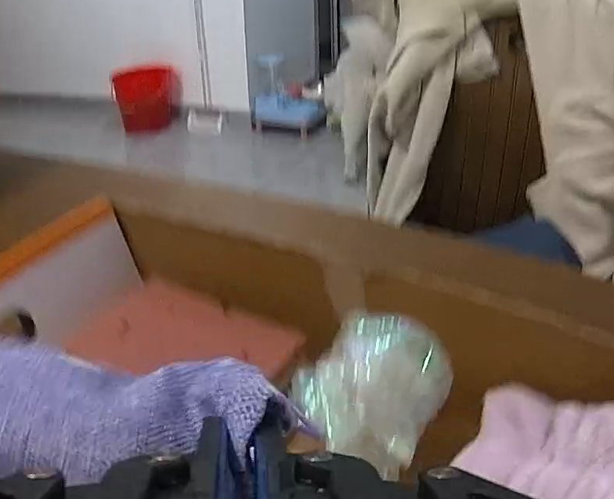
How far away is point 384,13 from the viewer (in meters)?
0.91

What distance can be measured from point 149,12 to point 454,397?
2.88m

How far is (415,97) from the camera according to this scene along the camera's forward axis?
2.815ft

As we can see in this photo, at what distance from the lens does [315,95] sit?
9.566ft

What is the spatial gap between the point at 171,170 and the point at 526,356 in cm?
232.0

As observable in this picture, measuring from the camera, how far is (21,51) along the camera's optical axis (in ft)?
10.37

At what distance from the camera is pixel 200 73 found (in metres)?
2.78

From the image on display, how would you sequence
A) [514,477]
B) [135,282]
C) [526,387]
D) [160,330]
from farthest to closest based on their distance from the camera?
[135,282] > [160,330] > [526,387] > [514,477]

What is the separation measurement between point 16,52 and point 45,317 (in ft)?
11.72

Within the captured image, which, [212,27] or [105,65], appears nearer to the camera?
[212,27]

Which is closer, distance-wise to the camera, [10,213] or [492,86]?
[10,213]

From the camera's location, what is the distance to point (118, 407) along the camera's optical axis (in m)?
0.14

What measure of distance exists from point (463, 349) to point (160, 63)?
2887 millimetres

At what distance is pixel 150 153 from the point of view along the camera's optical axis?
2.58 m

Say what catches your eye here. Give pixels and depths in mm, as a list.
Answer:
- cloth [49,410]: 141 mm

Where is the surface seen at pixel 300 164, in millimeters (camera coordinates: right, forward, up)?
(-25, 2440, 356)

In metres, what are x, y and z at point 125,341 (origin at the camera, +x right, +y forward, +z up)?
(-0.087, 0.270, -0.044)

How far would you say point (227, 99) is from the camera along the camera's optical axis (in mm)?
2806
